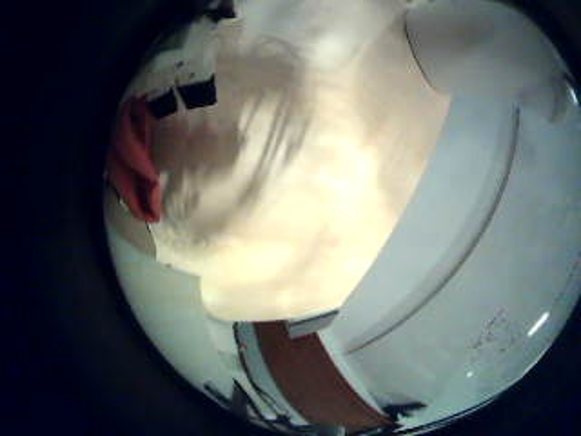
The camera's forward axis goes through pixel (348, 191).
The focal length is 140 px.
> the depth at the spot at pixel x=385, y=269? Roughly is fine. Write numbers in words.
twenty-eight inches
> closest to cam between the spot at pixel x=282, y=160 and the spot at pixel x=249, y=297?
the spot at pixel x=282, y=160
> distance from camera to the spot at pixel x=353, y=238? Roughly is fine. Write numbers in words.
eight inches
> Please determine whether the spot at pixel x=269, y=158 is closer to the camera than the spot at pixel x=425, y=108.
yes
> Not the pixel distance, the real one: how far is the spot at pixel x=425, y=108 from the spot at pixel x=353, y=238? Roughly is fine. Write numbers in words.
nine inches
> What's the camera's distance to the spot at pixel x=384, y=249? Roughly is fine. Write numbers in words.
twenty-nine inches
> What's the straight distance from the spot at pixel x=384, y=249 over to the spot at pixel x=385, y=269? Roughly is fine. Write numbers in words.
five inches
